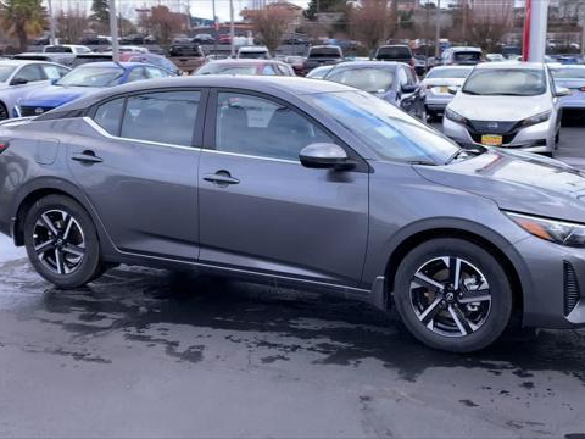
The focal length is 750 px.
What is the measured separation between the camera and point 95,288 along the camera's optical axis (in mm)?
5826

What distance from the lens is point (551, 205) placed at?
423cm

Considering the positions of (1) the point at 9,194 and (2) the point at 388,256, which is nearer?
(2) the point at 388,256

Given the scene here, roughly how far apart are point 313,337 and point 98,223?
1803 millimetres

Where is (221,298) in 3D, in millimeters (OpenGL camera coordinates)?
(-523, -578, -5532)

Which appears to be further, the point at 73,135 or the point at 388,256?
the point at 73,135

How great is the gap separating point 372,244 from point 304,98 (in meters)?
1.11

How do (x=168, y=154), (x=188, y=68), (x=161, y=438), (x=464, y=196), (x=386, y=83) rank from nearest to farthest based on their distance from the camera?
(x=161, y=438) → (x=464, y=196) → (x=168, y=154) → (x=386, y=83) → (x=188, y=68)

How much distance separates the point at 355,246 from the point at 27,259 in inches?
136

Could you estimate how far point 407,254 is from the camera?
4.47 meters

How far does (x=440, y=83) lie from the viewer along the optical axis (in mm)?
18065

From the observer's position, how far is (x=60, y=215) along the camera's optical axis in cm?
559

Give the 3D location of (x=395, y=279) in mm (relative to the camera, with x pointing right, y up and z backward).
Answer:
(620, -363, -4498)

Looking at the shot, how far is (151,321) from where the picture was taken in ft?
16.7

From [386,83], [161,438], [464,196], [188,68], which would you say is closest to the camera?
[161,438]

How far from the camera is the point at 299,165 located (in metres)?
4.71

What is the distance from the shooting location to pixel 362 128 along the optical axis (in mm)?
4863

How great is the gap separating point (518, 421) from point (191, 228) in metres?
2.45

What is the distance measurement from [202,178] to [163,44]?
1904 inches

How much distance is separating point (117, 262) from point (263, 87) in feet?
5.48

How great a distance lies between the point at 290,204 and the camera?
466 cm

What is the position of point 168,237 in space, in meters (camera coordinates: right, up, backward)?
(-0.85, -0.12, -5.17)

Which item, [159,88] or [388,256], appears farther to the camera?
[159,88]
